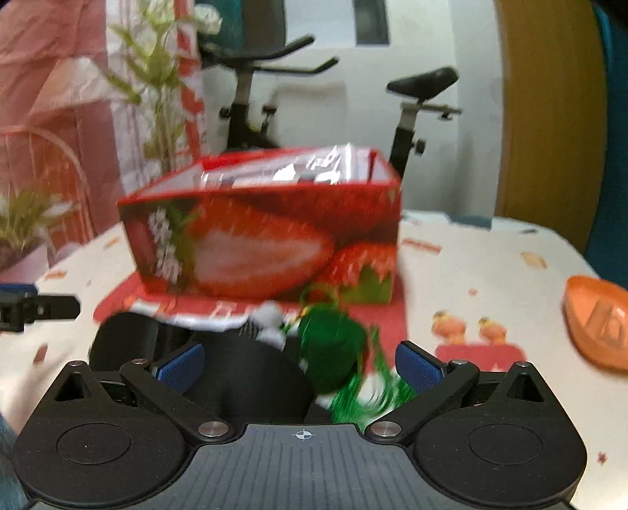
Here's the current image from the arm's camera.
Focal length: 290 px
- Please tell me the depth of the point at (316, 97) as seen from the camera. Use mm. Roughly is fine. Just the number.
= 1084
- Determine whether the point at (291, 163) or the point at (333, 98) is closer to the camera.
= point at (291, 163)
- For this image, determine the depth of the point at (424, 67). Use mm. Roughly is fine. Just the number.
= 888
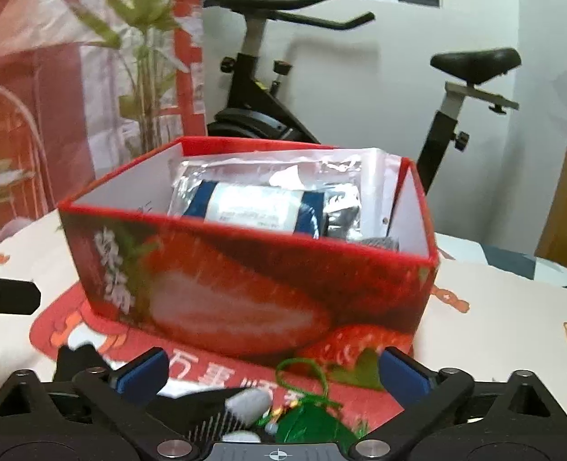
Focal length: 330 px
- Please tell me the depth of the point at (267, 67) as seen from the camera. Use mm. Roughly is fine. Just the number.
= 1132
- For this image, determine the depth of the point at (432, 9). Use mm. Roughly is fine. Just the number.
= 866
